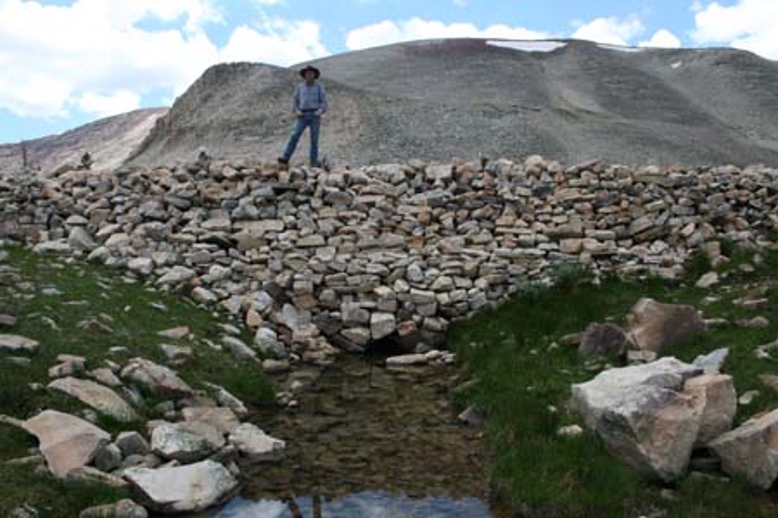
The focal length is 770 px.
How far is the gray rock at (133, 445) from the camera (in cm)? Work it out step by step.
Edge pixels: (114, 443), (148, 443)
Real span: about 38.5 cm
Span in pixels = 148 - 114 = 34 px
Distance = focal length * real span / span in pixels = 770 * 38.5 / 34 = 871.9 cm
